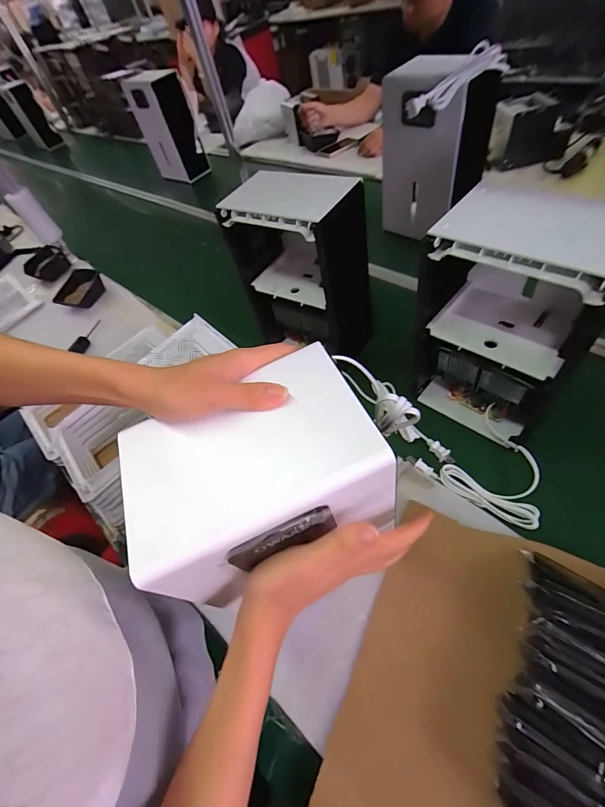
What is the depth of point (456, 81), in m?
0.623
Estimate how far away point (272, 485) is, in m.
0.248
